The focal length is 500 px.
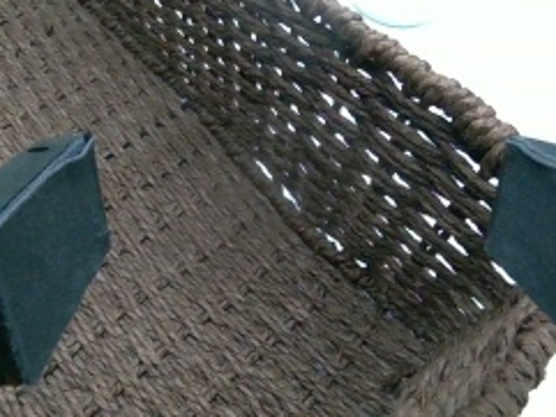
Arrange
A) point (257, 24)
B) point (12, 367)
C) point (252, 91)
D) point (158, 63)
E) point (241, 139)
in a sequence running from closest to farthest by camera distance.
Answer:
point (12, 367) < point (257, 24) < point (252, 91) < point (241, 139) < point (158, 63)

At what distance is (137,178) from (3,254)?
19.2 cm

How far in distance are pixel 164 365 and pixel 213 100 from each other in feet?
0.434

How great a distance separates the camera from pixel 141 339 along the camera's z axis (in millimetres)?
211

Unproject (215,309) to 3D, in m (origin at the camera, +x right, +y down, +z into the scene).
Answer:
(-0.028, 0.045, 0.222)

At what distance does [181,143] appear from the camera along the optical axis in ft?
0.879

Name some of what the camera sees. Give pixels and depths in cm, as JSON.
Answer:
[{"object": "woven floor", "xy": [162, 314], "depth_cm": 21.8}]

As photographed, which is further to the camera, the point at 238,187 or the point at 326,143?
the point at 238,187

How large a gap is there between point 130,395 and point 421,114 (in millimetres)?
153

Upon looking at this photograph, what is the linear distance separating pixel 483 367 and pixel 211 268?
13.9 cm

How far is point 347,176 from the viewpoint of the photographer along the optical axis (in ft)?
0.662

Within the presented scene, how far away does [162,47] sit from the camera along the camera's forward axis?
27.0 centimetres

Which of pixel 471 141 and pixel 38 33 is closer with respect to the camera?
pixel 471 141

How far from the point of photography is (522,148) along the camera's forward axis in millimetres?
91

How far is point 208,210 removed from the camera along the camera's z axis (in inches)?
9.77

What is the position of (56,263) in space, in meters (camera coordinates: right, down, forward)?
(-0.036, 0.009, 0.081)

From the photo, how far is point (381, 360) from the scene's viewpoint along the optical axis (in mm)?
218

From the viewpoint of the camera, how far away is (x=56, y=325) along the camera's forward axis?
0.267ft
